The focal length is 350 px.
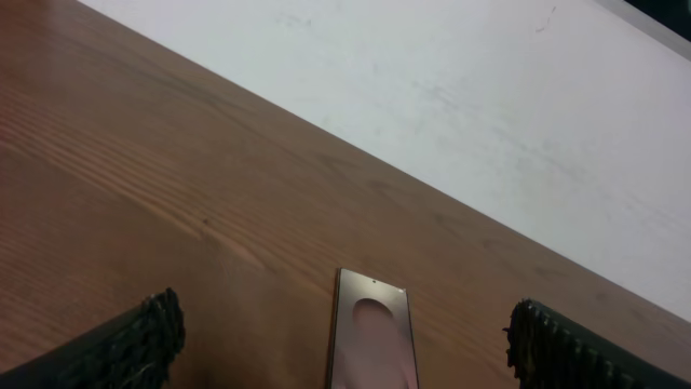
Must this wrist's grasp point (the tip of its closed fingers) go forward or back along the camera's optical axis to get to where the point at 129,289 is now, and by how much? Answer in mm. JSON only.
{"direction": "forward", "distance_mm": 148}

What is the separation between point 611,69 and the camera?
51.0 centimetres

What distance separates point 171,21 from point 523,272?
2.209ft

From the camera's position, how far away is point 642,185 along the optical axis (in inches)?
23.23

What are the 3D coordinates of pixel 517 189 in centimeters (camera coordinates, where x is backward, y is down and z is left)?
(-61.8, -0.9, -30.0)

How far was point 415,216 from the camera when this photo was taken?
20.30 inches

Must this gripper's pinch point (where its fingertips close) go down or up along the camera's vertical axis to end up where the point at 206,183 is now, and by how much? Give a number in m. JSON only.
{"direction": "up", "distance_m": 0.046}

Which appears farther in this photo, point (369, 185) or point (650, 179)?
point (650, 179)

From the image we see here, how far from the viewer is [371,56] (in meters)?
0.536

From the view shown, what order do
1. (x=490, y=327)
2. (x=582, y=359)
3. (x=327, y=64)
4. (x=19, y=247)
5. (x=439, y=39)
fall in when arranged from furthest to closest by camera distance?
(x=327, y=64)
(x=439, y=39)
(x=490, y=327)
(x=19, y=247)
(x=582, y=359)

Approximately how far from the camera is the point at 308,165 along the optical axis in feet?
1.597

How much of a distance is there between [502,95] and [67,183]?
1.823 ft

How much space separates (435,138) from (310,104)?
0.217 m

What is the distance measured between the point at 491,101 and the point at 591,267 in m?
0.408

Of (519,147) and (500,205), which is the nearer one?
(519,147)

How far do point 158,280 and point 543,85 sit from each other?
0.564 meters

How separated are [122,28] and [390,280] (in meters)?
0.558

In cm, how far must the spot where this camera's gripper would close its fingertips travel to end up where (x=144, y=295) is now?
21.0

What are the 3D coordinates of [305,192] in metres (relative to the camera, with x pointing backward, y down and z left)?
(-0.431, -0.003, 0.053)

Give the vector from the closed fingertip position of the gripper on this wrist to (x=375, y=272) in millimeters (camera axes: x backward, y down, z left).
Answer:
(-281, 50, -30)

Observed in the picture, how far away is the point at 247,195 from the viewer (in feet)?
1.239

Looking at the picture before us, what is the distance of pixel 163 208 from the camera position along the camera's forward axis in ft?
1.023

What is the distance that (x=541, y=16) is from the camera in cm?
48.8

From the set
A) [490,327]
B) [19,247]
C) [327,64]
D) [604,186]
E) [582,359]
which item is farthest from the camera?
[604,186]

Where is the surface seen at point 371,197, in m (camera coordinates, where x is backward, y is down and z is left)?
(-0.501, 0.003, -0.034)

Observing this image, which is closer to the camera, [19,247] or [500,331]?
[19,247]

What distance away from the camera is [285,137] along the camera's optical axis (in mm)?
518
